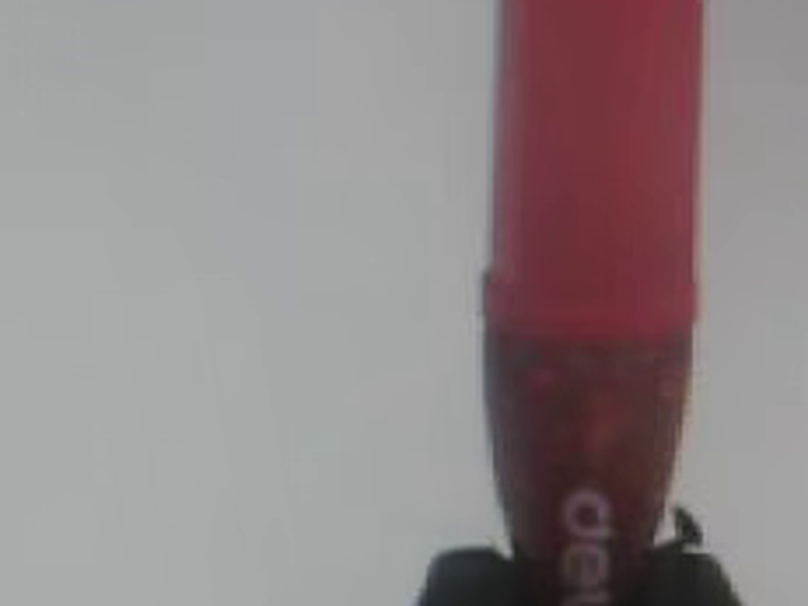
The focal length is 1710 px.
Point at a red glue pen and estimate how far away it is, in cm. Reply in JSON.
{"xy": [592, 267], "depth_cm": 10.2}
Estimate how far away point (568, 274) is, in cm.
10.2
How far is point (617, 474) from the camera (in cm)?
10.4
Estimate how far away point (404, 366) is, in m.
0.51
